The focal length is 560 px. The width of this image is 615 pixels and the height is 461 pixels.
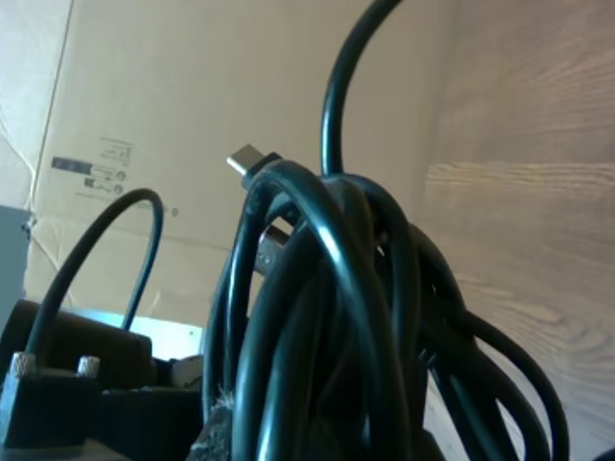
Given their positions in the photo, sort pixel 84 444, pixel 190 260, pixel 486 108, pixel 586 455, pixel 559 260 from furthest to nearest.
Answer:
pixel 190 260 > pixel 486 108 > pixel 559 260 > pixel 586 455 > pixel 84 444

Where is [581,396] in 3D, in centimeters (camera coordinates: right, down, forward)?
(25.8, 15.7, 53.4)

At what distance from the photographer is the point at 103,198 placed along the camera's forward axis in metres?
0.922

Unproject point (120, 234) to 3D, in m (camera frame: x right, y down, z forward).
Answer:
(-0.321, 0.007, 0.935)

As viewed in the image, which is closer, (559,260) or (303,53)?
(559,260)

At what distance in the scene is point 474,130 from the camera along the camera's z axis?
2.806 feet

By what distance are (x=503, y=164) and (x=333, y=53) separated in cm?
38.6

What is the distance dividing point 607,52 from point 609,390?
0.343 metres

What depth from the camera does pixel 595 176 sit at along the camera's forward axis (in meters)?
0.574

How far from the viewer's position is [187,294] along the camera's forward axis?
3.176ft

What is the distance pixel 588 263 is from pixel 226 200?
0.592m

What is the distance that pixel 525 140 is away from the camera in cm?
71.1

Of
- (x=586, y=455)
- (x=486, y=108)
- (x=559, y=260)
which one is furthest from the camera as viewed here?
(x=486, y=108)

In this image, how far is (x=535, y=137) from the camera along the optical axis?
0.691 m

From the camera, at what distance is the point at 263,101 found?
96.6 cm

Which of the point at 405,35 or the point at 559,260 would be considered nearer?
the point at 559,260

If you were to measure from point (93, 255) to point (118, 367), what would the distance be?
77.6cm

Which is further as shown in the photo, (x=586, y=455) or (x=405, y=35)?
(x=405, y=35)

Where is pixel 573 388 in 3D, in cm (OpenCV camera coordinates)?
(25.7, 15.3, 54.9)

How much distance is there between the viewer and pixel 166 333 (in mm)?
962

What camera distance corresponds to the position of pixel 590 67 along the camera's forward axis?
61.2 centimetres

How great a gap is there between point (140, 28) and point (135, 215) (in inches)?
12.41

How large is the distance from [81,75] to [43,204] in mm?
221
